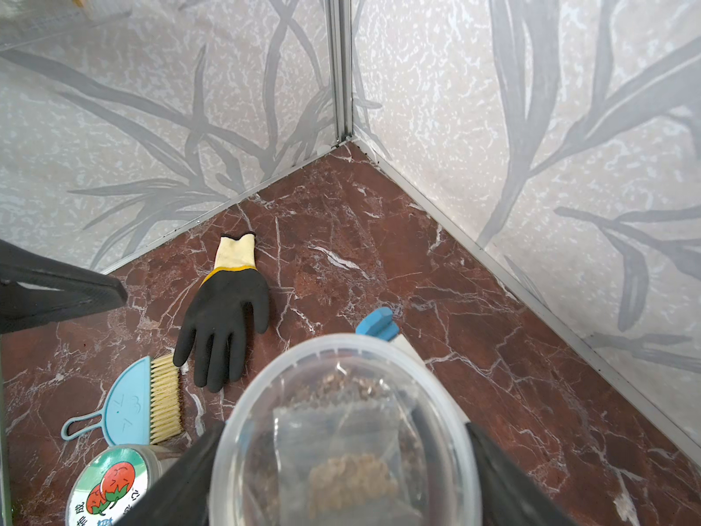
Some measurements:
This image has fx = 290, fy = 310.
1. Is the surface at (352,222) in excess of 800 millimeters from the lens?
Nope.
2. Work out how far the surface at (352,222) is from the surface at (213,53). Report lengths in millimetres. Number only.
331
3. How far away from the viewer does the surface at (435,120) sit? Report lengths in millimetres. Number only.
480
4. Nearer to camera: the surface at (670,59), or the surface at (560,176)?
surface at (670,59)
5. Kindly provide the distance between the surface at (498,309) and the surface at (430,411). Report lengths in millimetres. Number only.
429
6. Is the surface at (430,411) set back farther from the camera than the surface at (213,53)?
Nope.
7. Estimate depth: the surface at (498,309). Report lengths in millimetres. Number only.
456
